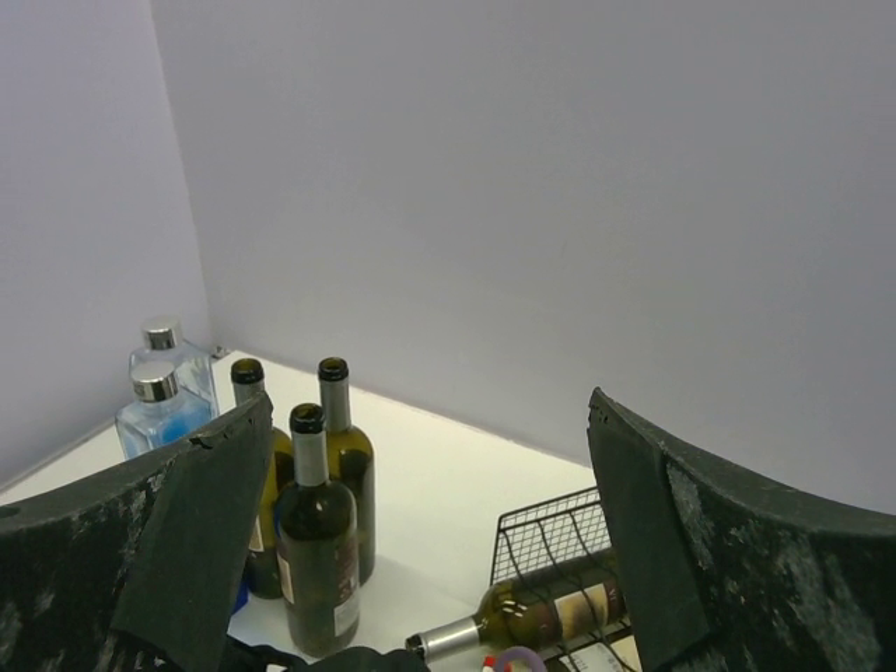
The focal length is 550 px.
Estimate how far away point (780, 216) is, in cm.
59.4
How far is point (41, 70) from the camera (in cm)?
69.5
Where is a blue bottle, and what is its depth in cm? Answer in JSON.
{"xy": [165, 412], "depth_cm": 44.7}
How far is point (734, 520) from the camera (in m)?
0.071
